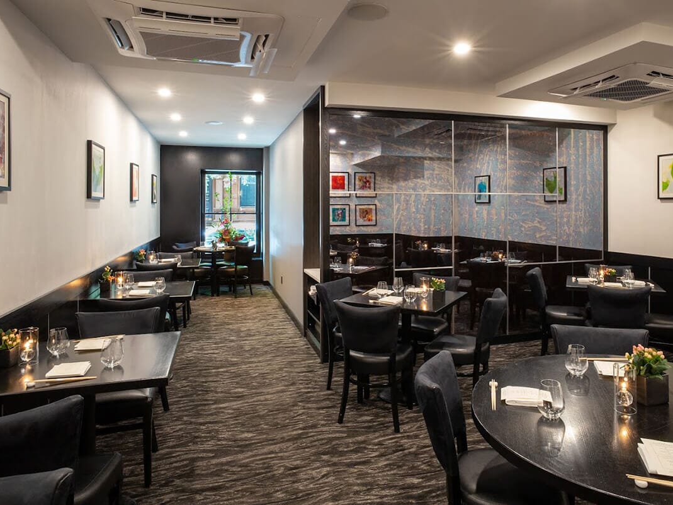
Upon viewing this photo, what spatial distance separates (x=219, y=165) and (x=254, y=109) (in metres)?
3.85

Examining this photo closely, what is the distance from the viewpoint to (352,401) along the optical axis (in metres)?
3.84

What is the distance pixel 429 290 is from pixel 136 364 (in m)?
2.66

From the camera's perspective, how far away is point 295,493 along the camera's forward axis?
8.45ft

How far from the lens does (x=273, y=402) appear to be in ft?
12.7

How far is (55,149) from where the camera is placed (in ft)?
11.1

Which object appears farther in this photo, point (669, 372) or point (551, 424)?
point (669, 372)

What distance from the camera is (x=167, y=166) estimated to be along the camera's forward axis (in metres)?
9.24

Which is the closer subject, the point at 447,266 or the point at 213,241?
the point at 447,266

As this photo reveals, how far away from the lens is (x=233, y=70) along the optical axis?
386 centimetres

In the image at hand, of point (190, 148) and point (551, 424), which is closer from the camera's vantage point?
point (551, 424)

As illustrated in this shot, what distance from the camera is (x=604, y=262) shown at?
5.87 meters

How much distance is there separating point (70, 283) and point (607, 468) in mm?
3615

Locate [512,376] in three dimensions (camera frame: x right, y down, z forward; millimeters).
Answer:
(822, 576, 2176)

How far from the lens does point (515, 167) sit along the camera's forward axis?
544cm

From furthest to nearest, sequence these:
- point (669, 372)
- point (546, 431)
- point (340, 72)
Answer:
point (340, 72) → point (669, 372) → point (546, 431)

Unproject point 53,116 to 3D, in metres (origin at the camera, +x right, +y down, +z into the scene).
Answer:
(-2.00, -0.96, 3.34)

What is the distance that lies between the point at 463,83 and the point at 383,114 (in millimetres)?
849

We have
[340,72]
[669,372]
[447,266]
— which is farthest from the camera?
[447,266]

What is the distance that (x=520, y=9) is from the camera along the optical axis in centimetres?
301

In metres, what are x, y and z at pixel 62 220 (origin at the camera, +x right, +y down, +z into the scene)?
(-2.04, -0.24, 3.51)

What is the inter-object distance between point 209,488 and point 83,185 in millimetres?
2753

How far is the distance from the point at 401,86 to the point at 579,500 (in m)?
3.89
